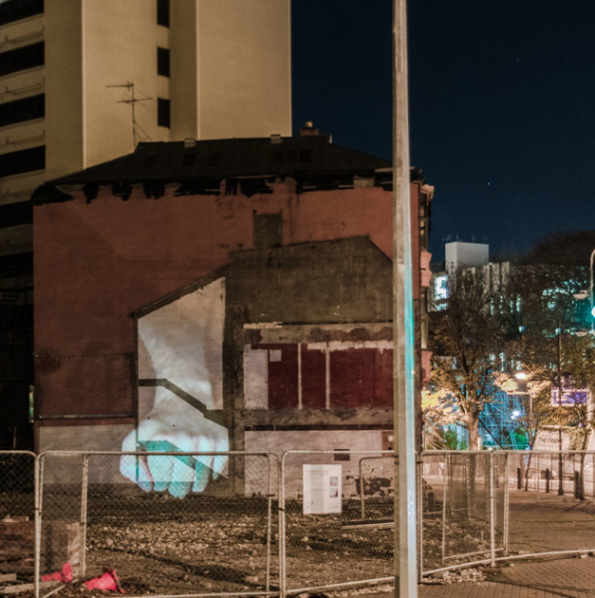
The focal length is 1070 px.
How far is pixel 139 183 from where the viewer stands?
36.2m

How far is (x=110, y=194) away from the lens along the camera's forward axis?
1434 inches

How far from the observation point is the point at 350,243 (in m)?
35.1

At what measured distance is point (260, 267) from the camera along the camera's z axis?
116 ft

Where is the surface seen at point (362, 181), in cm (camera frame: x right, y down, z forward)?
(214, -384, 3532)

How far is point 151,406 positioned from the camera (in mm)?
35288

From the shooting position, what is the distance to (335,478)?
14125mm

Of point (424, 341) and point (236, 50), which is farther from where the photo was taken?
point (236, 50)

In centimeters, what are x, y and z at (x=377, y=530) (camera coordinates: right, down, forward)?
(160, 466, 2172)

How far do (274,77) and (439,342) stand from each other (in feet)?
91.6

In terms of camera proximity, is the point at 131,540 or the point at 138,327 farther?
the point at 138,327

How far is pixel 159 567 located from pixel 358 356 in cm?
1915

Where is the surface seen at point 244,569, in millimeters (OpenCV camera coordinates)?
(-808, 4101, 16287)

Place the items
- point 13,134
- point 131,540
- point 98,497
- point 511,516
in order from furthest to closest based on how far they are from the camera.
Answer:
1. point 13,134
2. point 98,497
3. point 511,516
4. point 131,540

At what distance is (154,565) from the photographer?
16197 mm

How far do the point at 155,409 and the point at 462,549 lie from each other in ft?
60.6

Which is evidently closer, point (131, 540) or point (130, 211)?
point (131, 540)

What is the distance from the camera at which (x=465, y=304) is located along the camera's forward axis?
50921mm

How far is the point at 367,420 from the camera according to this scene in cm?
3431

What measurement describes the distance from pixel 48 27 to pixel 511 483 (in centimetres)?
3957

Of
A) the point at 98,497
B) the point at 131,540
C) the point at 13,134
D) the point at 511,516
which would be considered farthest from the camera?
the point at 13,134

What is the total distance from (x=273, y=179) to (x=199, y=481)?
33.5 feet

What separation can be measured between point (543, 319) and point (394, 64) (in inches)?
1611
